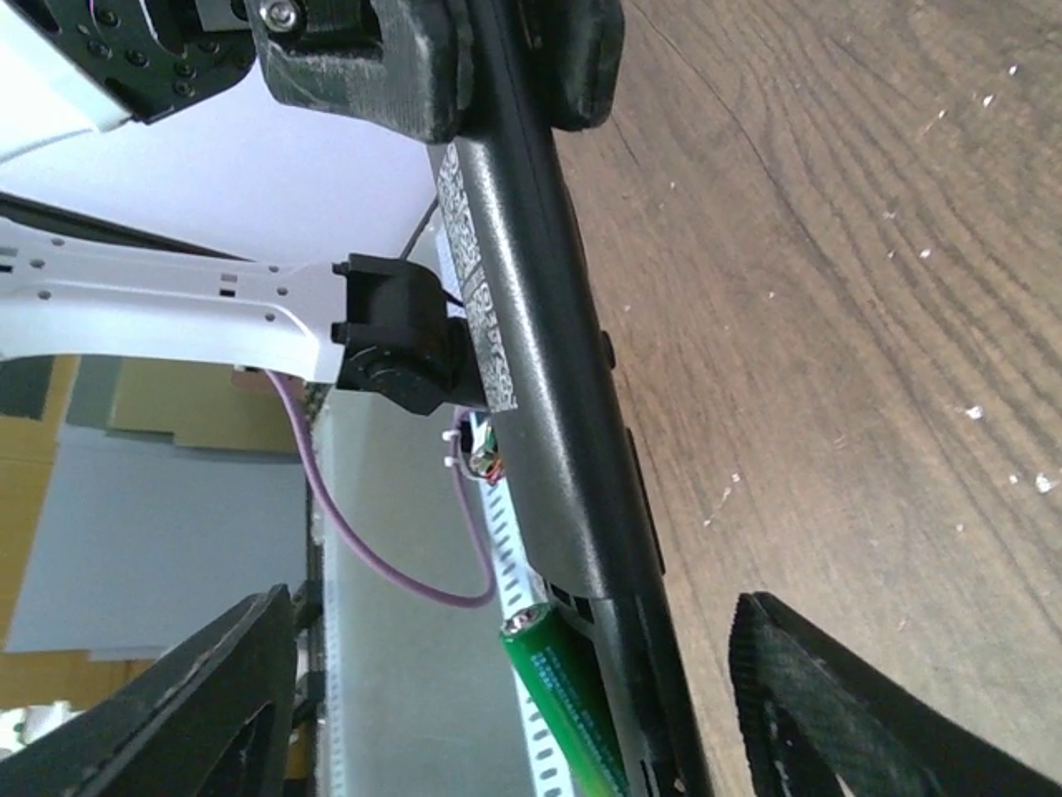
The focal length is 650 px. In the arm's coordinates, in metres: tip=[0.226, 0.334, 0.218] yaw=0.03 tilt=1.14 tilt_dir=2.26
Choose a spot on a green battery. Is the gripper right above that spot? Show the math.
Green battery: pixel (565, 699)
Going straight down, the gripper lands at: (564, 632)
Error right in the picture: about -0.004 m
Error up in the picture: about -0.009 m
Picture right, in the arm's axes = (cos(yaw), sin(yaw)) = (cos(0.03), sin(0.03)) = (1.000, 0.030)
Picture up, in the arm's axes = (-sin(yaw), cos(yaw)) = (-0.030, 1.000)
Move = error right * picture right + error up * picture up = -0.004 * (1.000, 0.030) + (-0.009) * (-0.030, 1.000) = (-0.004, -0.009) m
Target = tip + move = (0.226, 0.334) + (-0.004, -0.009) = (0.222, 0.325) m
Distance to move = sqrt((-0.004)^2 + (-0.009)^2) = 0.010 m
Lined up (within 0.02 m)? 0.010 < 0.02, so yes
